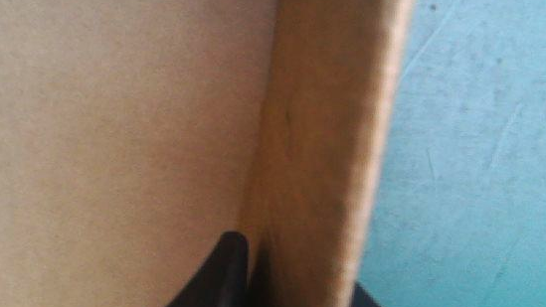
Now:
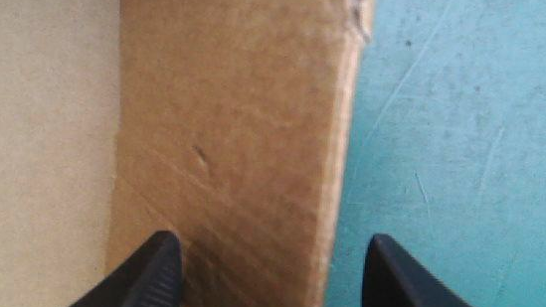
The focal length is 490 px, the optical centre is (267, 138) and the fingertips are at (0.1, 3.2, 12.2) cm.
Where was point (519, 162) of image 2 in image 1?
[533, 140]
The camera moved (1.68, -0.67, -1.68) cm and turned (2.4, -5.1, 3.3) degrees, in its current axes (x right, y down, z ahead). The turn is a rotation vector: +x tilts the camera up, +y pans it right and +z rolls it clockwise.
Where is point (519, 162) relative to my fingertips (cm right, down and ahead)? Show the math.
Match in image 1: (533, 140)
Lens distortion: small
Corrected for the turn = (533, 140) rotated by (-2.4, 5.1, -3.3) degrees = (593, 144)
Disparity in x = 593 - 519 = 74 px
Pixels from centre = 593 - 267 = 326 px
Depth = (focal length * move right - pixels from centre * move ahead) / disparity = (490 * 1.68 - 326 * (-1.68)) / 74 = (823.2 - (-547.68)) / 74 = 1370.88 / 74 = 18.5 cm
Right of the camera = (x - centre x) * depth / focal length = (519 - 267) * 18.5 / 490 = 9.5 cm
Down from the camera = (y - centre y) * depth / focal length = (162 - 138) * 18.5 / 490 = 0.9 cm
Offset = (right, down, depth) - fingertips = (9.5, 0.9, 18.5) - (0.1, 3.2, 12.2) = (9.4, -2.3, 6.3) cm
Would the fingertips close on that exact spot? no
